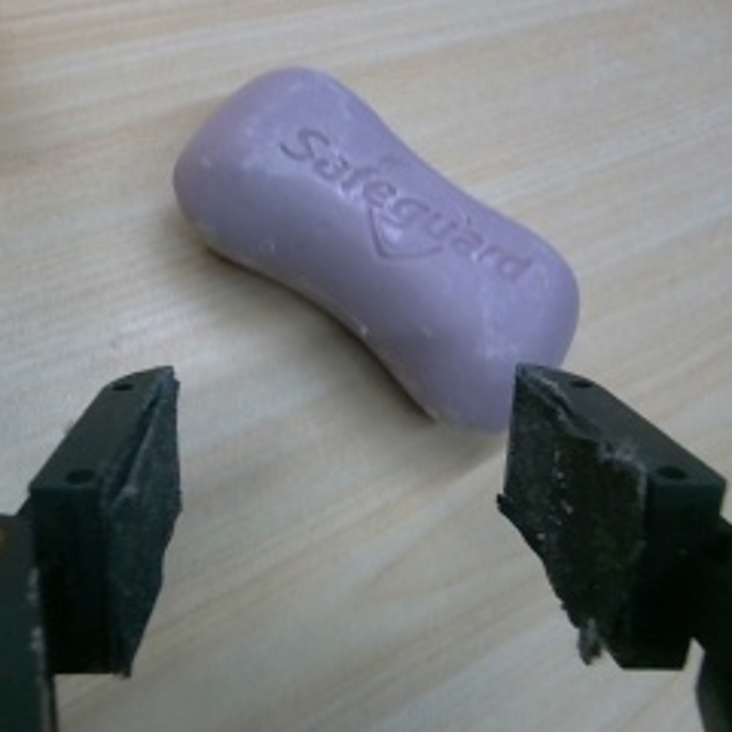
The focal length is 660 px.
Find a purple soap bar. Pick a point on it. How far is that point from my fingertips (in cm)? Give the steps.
Where the fingertips would meet: pixel (349, 410), depth ≈ 11.4 cm
Purple soap bar: pixel (312, 199), depth ≈ 12.8 cm
Ahead = object depth - fingertip depth = 12.8 - 11.4 = 1.4 cm
Right of the fingertips ≈ -0.6 cm
Down from the fingertips ≈ -4.0 cm
Straight-line distance = √(ahead² + right² + down²) = √(1.4² + (-0.6)² + (-4.0)²) = 4.3 cm
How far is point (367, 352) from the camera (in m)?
0.157
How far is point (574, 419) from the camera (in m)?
0.083
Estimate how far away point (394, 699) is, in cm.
13.6
